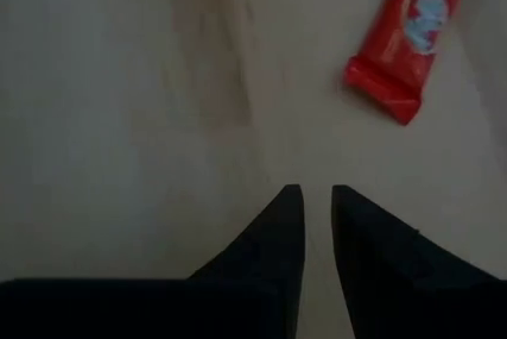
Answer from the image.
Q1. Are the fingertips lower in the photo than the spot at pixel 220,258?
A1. No

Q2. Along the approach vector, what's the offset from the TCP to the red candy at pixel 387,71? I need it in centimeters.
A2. 6.2cm

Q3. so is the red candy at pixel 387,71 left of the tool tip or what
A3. No

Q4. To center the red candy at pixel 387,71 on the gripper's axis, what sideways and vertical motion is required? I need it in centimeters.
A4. 3.2cm right and 2.4cm up

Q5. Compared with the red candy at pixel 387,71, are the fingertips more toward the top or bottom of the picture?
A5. Bottom

